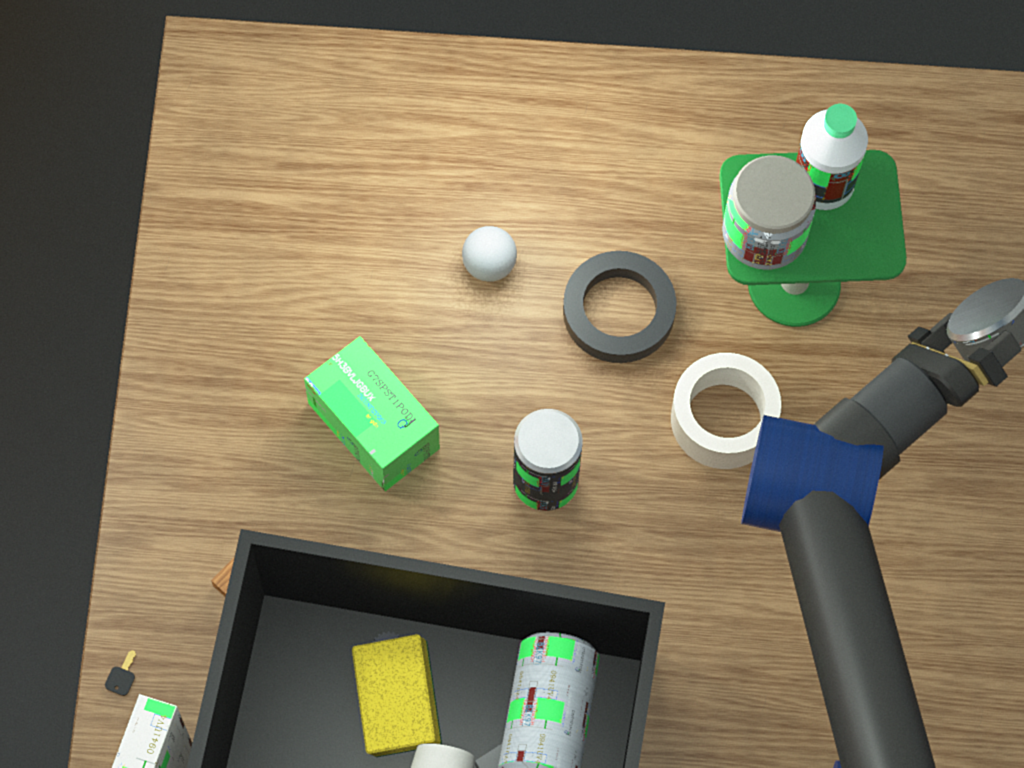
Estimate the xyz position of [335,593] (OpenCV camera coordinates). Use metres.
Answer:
(-0.171, 0.203, 2.585)

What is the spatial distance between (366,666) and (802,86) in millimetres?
794

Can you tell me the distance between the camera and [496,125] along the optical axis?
2.830 metres

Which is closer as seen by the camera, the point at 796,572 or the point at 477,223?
the point at 796,572

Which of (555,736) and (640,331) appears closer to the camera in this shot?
(555,736)

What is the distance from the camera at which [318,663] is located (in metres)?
2.611

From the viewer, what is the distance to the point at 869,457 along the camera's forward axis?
2.296 metres

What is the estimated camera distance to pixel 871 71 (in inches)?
112.50

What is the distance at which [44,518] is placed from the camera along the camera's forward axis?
349.4 centimetres

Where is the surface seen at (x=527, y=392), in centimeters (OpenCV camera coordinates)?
(1.6, 0.9, 272.0)

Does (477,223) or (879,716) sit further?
(477,223)

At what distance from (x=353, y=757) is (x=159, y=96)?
74.8cm

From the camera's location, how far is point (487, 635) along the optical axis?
103.28 inches

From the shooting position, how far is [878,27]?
377.1 cm

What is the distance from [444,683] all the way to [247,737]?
19.8 cm

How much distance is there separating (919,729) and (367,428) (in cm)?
69.6

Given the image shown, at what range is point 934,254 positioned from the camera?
9.122 feet

